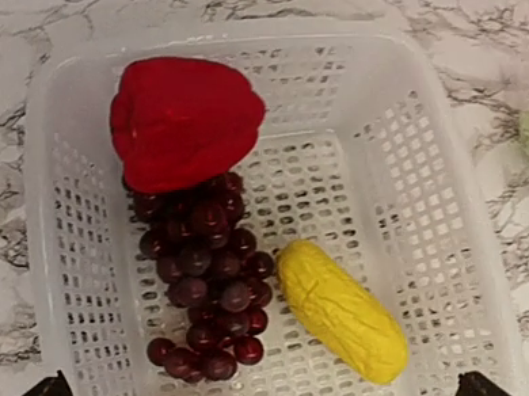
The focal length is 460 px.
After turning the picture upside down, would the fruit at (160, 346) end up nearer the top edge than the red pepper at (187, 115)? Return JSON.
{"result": "yes"}

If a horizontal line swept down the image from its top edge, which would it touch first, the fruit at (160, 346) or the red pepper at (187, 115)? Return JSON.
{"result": "the red pepper"}

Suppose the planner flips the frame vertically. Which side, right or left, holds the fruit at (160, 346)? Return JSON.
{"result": "left"}

